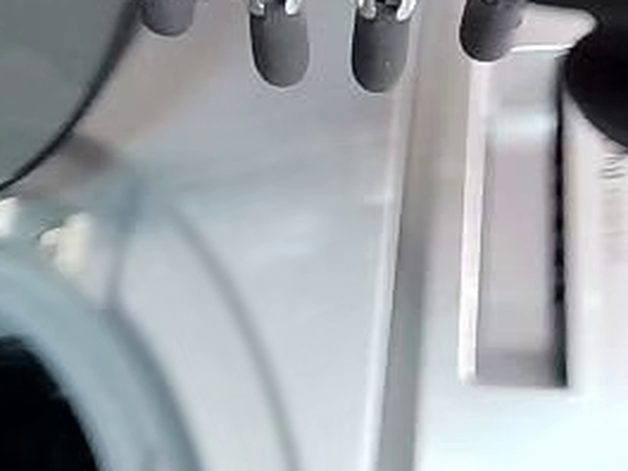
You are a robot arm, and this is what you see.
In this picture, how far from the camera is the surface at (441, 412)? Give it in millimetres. Depth: 244 millimetres.
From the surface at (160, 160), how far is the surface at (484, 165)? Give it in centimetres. 13.0 centimetres or so.
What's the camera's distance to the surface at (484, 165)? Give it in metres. It's roughly 0.262 metres from the lens.
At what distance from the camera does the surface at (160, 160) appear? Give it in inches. 11.9 inches from the camera.
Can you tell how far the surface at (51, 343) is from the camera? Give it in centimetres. Somewhere near 30.1 centimetres.
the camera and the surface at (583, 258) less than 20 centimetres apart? nope
